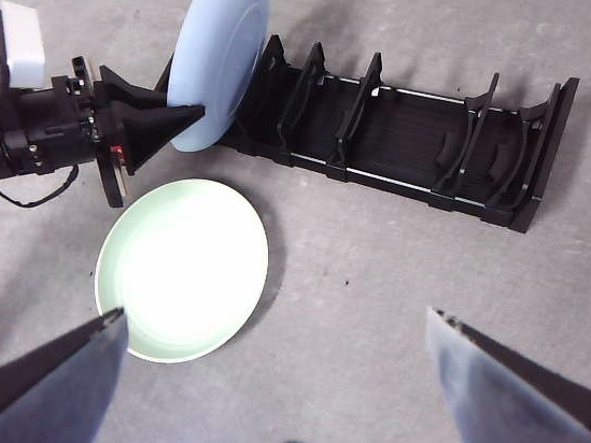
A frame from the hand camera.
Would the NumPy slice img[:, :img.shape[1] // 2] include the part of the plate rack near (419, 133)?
no
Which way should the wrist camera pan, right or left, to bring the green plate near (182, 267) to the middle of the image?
left
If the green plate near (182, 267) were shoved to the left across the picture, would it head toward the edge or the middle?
the edge
